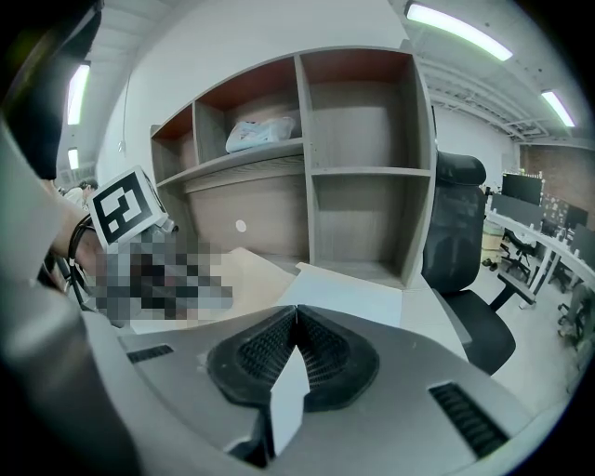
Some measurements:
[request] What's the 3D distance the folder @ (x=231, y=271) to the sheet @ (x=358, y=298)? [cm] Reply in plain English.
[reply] Somewhere around 35.8 centimeters.
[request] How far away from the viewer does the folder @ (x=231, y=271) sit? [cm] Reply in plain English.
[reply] I'd say 40.6 centimeters.
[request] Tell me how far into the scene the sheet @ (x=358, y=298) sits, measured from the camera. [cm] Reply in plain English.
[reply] It's 23.0 centimeters away.
